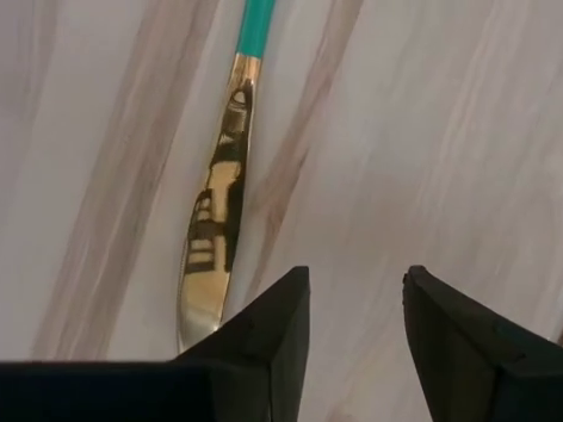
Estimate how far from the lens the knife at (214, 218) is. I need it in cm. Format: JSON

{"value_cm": 14.8}

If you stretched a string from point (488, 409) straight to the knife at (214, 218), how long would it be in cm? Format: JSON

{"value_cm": 11.0}

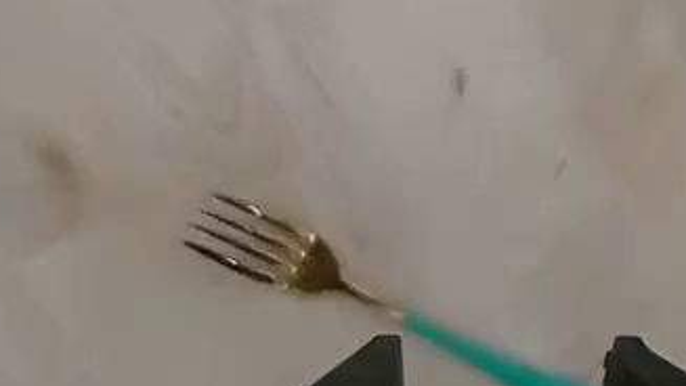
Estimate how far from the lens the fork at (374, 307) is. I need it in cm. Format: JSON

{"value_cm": 23.7}

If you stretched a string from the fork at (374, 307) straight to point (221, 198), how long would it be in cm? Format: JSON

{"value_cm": 6.4}

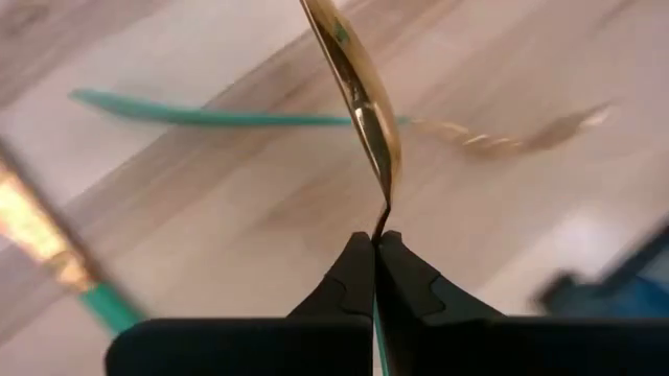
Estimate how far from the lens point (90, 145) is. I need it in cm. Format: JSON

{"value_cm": 11.8}

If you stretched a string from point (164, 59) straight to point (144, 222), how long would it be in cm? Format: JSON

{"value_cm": 6.0}

